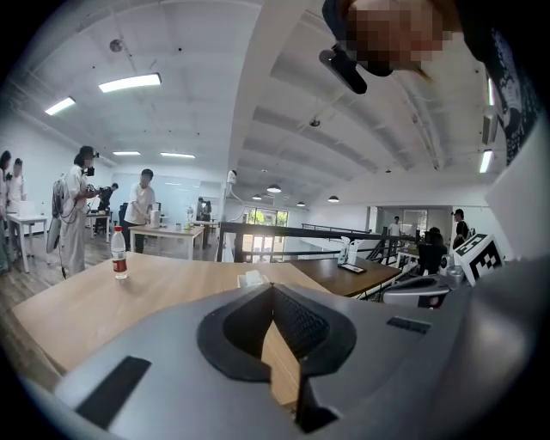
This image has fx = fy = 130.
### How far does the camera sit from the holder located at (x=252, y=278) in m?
0.47

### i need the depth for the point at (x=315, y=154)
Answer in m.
4.20

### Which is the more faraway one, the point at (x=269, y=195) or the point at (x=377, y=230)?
point at (x=269, y=195)

